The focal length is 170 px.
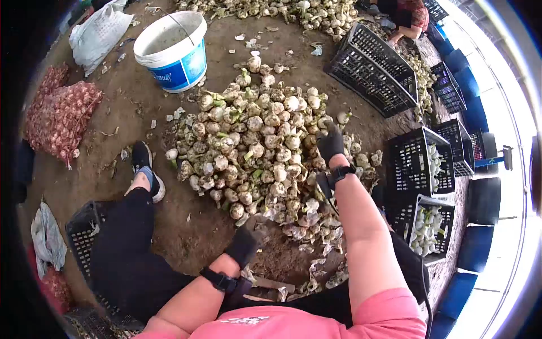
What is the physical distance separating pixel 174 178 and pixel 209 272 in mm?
389

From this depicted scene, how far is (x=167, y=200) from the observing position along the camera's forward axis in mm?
516

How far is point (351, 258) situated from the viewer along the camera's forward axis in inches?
11.00

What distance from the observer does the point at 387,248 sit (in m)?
0.240

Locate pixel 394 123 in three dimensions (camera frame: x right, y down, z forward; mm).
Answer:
(637, -287, 780)

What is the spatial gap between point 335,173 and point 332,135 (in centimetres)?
10.9

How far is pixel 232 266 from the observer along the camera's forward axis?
0.963ft

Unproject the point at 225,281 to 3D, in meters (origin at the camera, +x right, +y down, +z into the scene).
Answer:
(-0.104, 0.206, 0.278)

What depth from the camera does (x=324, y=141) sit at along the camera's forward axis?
1.471 feet

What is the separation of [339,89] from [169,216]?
88.4 centimetres

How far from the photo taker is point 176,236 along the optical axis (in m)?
0.512

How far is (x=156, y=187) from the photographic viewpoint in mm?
474

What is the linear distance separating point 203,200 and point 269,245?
0.285m

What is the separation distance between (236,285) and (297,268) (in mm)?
370

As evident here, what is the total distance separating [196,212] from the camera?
545mm

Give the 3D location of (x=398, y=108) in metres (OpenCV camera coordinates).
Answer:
(0.609, -0.339, 0.683)

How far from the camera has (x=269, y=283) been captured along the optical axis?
561 millimetres

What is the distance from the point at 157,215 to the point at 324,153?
0.597m
